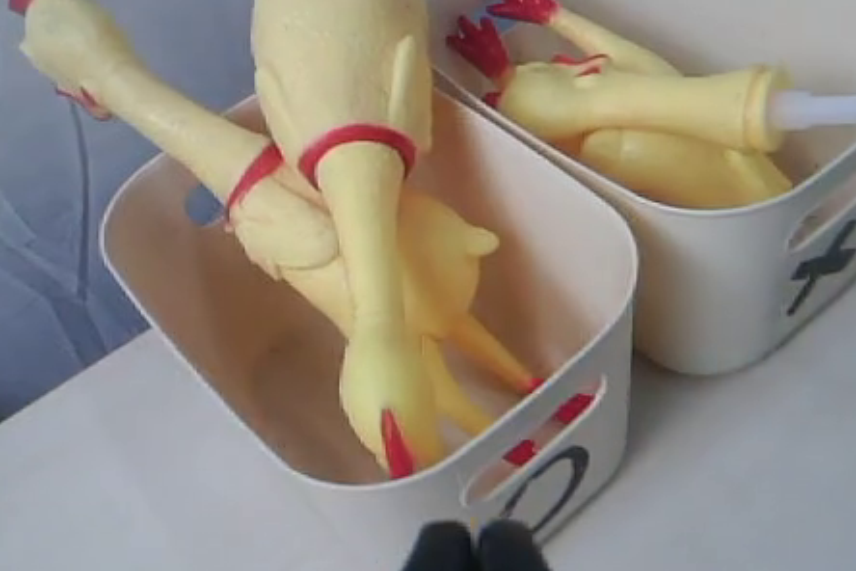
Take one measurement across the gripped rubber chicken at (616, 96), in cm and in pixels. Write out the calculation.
Actual size: about 19.1 cm
Endpoints: (455, 33), (771, 158)
Apparent size = sqrt((771 - 455)^2 + (158 - 33)^2) = 340 px
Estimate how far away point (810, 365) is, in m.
0.515
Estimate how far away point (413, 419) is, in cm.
36.2
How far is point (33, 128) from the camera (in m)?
0.633
